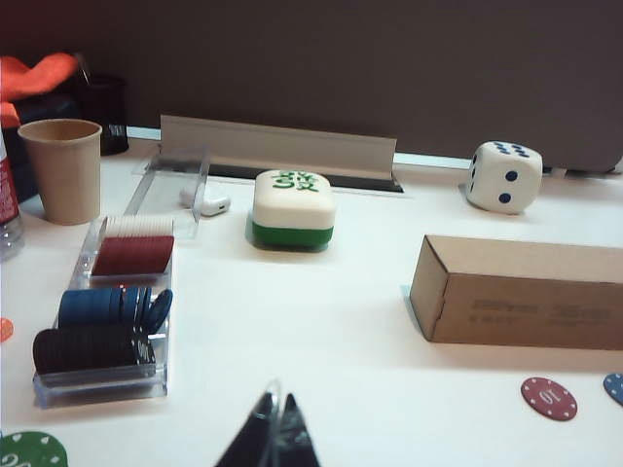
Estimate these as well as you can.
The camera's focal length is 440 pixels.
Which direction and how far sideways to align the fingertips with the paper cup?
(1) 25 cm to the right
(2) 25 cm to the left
2

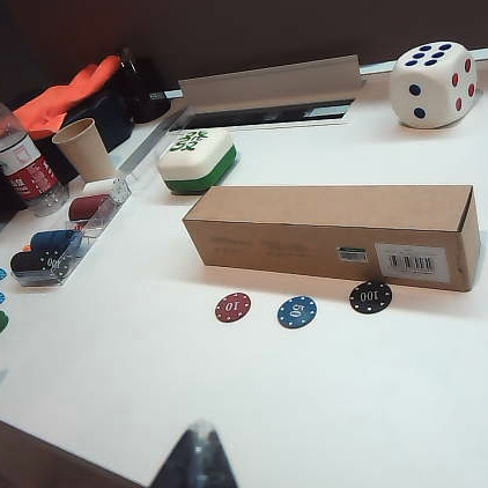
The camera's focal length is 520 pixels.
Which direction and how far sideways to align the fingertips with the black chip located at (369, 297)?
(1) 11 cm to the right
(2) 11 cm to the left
1

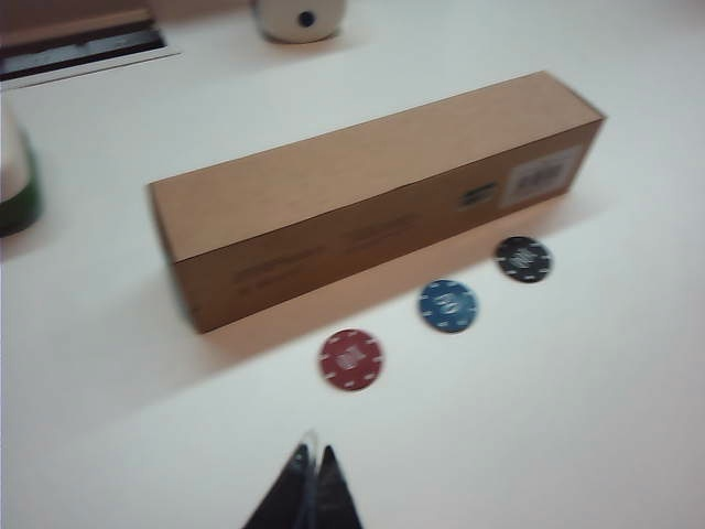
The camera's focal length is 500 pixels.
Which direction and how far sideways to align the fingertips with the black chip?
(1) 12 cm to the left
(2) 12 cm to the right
2

